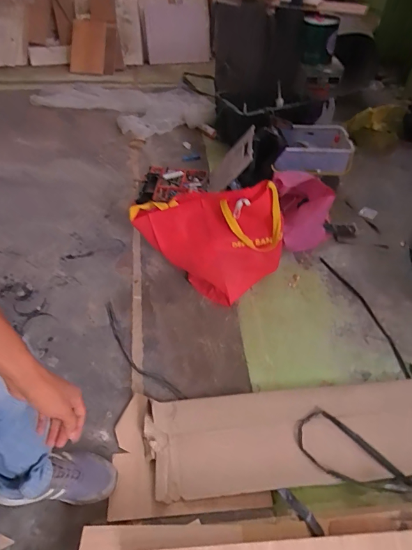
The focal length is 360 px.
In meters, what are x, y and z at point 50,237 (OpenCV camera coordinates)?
(-0.653, -0.156, 1.525)

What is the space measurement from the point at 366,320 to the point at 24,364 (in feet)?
3.606

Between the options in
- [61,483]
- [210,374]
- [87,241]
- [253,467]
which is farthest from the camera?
[87,241]

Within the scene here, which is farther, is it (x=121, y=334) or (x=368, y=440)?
(x=121, y=334)

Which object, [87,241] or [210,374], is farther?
[87,241]

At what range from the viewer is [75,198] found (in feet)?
5.866

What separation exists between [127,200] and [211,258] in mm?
651

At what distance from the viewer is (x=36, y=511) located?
835 millimetres

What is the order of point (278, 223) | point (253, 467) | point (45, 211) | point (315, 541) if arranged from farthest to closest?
1. point (45, 211)
2. point (278, 223)
3. point (253, 467)
4. point (315, 541)

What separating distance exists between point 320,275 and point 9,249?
1.249m

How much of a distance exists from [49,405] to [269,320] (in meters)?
0.839

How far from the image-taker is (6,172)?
199.3cm

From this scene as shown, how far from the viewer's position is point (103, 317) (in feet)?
4.018

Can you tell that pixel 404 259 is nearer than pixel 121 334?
No

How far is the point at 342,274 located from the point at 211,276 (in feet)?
1.789

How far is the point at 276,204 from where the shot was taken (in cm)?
115.3

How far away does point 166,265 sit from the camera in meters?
1.406

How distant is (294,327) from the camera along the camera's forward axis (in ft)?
4.026

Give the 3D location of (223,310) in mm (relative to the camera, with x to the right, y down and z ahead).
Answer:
(59, 123, 1244)

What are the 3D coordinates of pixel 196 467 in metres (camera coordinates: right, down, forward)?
(-0.024, 0.481, 0.902)

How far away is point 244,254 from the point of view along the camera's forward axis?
1.253m

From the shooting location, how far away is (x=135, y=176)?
183.8 centimetres

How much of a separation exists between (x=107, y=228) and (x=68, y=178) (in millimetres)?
652
